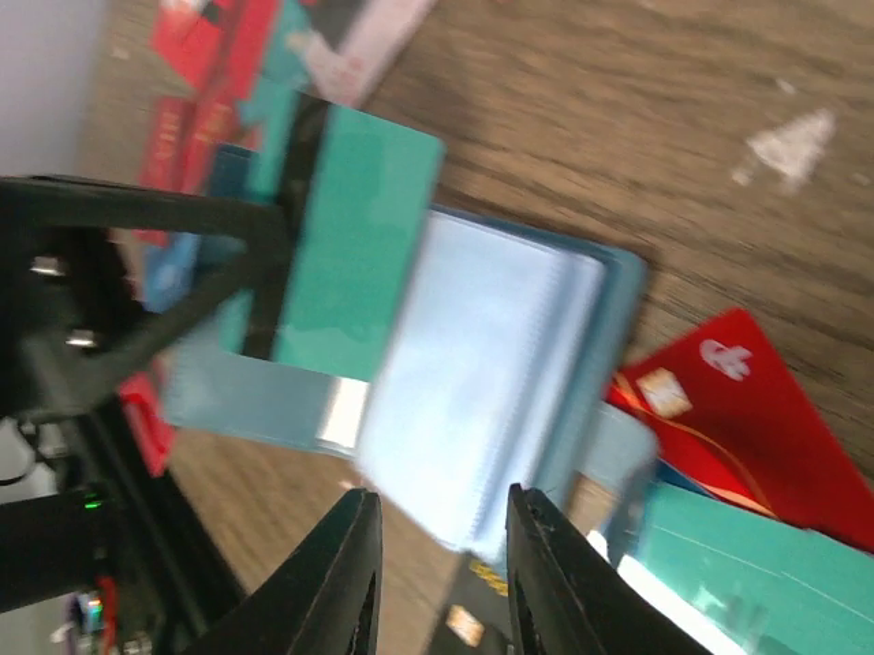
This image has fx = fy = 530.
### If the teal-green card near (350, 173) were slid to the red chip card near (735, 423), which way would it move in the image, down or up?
down

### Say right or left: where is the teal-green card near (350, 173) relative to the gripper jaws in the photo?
left

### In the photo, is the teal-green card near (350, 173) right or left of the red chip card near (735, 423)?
left

